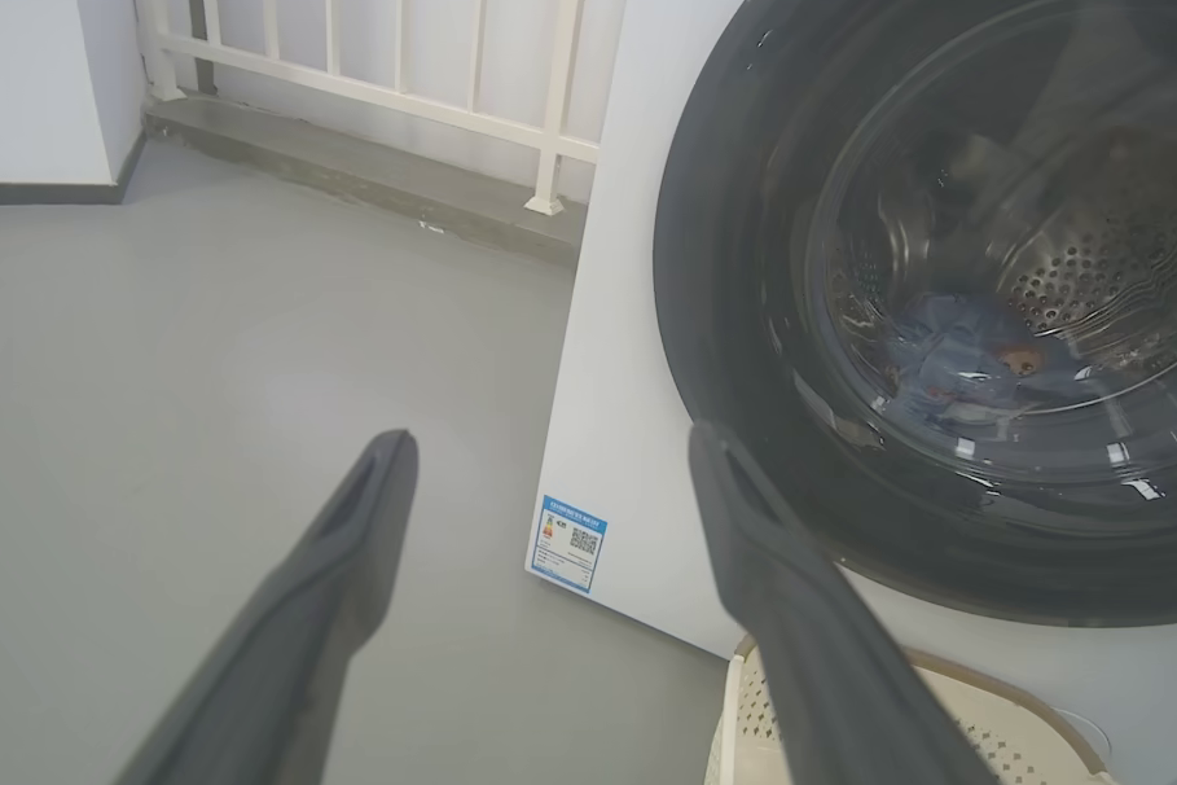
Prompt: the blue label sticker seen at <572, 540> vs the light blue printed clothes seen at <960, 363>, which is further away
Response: The blue label sticker.

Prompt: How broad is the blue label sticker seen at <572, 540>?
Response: Approx. 6.5 cm.

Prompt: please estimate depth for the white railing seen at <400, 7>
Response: Approx. 125.6 cm.

